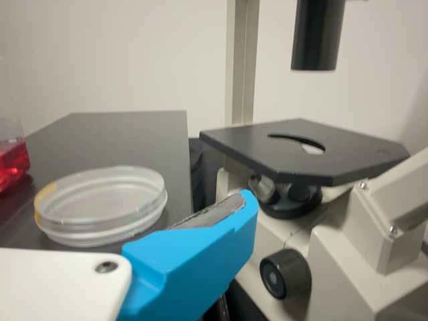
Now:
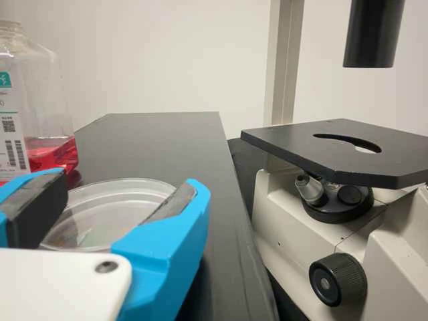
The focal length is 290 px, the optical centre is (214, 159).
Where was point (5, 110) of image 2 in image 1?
out of view
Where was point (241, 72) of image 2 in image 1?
[211, 69]
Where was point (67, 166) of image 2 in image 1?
[18, 171]
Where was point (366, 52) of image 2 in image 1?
[310, 57]
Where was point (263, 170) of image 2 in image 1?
[223, 168]
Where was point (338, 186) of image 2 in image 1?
[288, 185]
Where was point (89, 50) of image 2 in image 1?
[54, 45]
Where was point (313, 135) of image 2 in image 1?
[268, 135]
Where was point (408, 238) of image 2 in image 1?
[347, 233]
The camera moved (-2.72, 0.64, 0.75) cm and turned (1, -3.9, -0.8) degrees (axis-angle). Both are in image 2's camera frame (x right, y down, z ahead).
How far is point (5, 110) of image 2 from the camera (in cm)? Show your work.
Match in image 1: out of view, so can't triangulate
Estimated depth ≈ 23.5 cm
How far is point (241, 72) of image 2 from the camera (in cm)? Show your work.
Match in image 1: (211, 69)
Lens distortion: small
Without the rotation = (211, 69) rotated by (-1, 3.9, 0.8) degrees = (232, 74)
Disparity in x = 232 − 241 = -9 px, too small to triangulate
Estimated depth ≈ 100.3 cm
